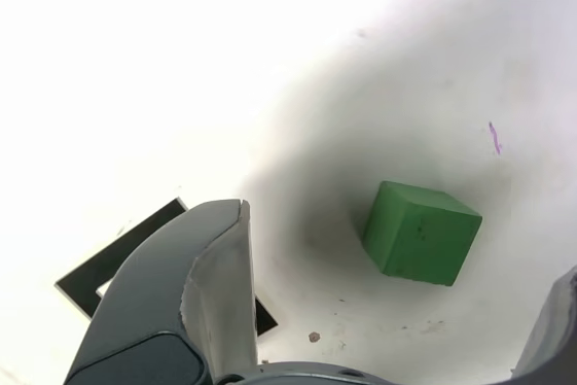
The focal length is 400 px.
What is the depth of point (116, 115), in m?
0.209
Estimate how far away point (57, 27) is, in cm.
19.1
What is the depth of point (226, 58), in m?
0.199
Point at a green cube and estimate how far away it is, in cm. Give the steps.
Pixel: (421, 232)
Edges: (368, 218), (468, 251)
Apparent size = √((468 - 368)² + (251 - 218)²) = 105 px
Physical size ≈ 5.5 cm
Depth = focal length × physical size / apparent size = 400 × 5.5 / 105 = 21.0 cm
